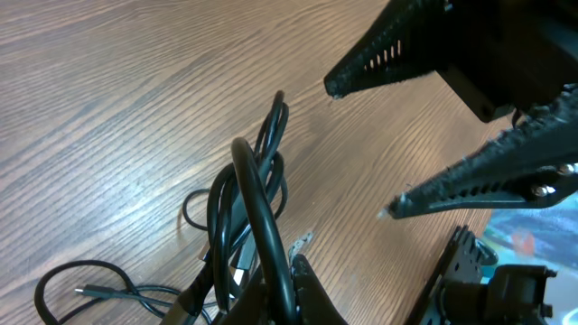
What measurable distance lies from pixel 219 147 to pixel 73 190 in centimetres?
16.1

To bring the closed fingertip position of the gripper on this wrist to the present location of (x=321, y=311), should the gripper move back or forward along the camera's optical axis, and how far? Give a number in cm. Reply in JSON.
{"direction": "back", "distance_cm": 3.6}

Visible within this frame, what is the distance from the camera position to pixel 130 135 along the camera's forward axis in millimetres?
336

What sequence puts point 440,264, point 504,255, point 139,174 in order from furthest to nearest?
point 504,255
point 440,264
point 139,174

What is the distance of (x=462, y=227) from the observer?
1.744 ft

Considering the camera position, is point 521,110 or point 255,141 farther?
point 255,141

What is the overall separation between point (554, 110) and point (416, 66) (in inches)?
3.64

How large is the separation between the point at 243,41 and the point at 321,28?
16.8cm

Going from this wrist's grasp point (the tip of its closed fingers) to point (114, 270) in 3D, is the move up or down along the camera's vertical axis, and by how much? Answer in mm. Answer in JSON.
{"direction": "down", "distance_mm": 74}

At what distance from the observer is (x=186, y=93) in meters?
0.381

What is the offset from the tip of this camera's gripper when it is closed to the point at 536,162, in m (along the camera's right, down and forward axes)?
(0.088, -0.034, 0.007)

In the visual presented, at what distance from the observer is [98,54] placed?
0.346 metres

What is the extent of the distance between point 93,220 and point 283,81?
31.0 centimetres

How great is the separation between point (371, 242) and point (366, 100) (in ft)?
0.815

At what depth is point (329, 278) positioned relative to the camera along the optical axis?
15.59 inches

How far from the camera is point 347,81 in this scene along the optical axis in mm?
173

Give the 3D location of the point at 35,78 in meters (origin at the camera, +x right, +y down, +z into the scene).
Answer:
(-0.271, -0.091, 0.310)

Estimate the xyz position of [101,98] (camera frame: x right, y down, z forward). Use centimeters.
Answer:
(-21.6, -7.3, 33.3)

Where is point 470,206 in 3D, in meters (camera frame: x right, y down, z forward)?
(0.084, 0.020, 0.135)

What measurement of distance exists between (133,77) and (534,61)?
0.381 metres

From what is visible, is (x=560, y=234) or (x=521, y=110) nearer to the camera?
(x=521, y=110)

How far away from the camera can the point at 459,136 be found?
62.9cm

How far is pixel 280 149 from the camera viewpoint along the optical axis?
41.9cm

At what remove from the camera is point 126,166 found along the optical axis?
0.325 meters

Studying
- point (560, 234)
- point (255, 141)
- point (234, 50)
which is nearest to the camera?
point (255, 141)

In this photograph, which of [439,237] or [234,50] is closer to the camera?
[234,50]

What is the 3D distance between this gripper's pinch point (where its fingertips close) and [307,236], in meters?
0.312
